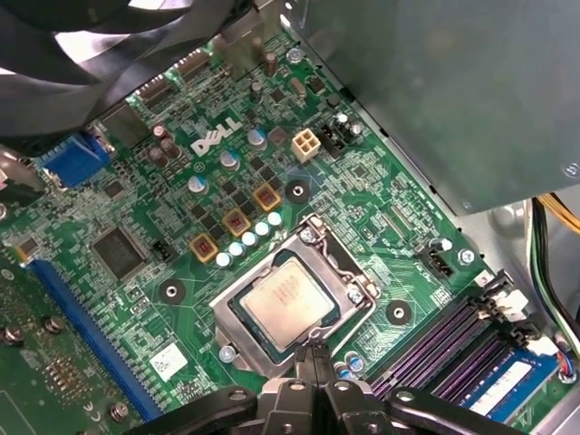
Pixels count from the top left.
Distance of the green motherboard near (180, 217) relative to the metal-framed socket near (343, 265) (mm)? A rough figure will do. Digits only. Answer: 81
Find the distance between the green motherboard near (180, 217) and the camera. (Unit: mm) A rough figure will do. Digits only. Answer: 172
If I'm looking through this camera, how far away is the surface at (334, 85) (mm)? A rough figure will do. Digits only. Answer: 197
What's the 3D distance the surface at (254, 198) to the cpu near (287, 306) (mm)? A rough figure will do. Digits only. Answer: 53
